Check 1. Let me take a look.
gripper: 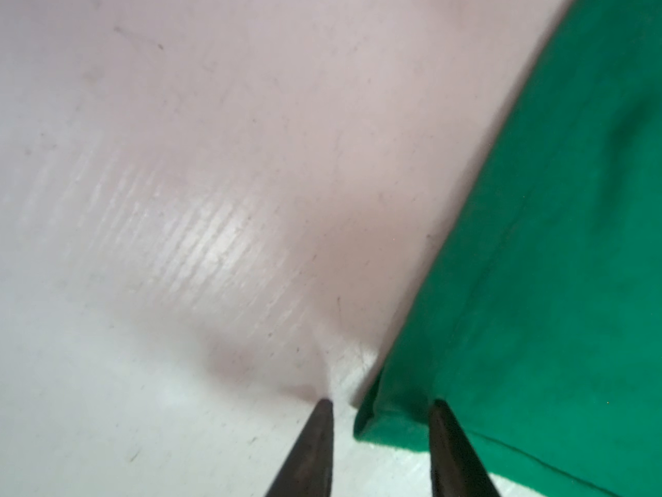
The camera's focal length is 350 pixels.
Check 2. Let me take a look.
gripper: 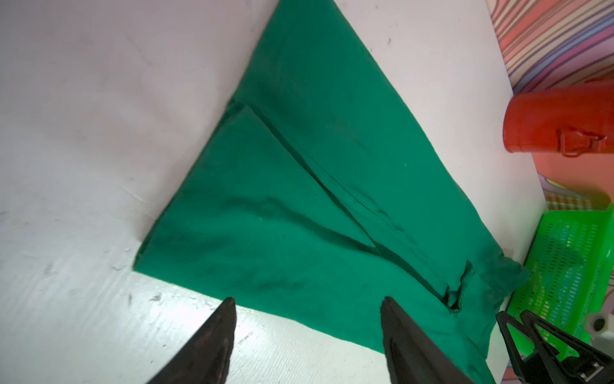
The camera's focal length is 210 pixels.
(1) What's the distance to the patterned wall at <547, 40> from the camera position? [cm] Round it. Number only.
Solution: 31
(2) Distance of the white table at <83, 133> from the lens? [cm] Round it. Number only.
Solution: 11
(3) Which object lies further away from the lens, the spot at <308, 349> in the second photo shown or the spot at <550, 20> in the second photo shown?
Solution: spot at <550, 20> in the second photo shown
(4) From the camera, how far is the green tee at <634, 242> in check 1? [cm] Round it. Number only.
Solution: 9
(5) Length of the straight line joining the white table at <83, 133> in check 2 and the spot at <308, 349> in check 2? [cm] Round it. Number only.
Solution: 23
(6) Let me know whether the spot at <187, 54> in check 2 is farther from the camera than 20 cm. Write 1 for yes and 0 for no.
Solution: 0
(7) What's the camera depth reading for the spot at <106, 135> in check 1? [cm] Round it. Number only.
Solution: 8
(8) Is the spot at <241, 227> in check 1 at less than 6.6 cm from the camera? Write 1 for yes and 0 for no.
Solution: 0
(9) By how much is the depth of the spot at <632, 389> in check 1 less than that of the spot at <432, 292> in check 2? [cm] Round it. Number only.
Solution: 20
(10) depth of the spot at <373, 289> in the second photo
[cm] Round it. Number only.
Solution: 24
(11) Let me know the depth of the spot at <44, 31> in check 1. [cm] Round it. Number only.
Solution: 8
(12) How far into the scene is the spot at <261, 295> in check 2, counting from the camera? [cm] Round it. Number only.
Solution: 17
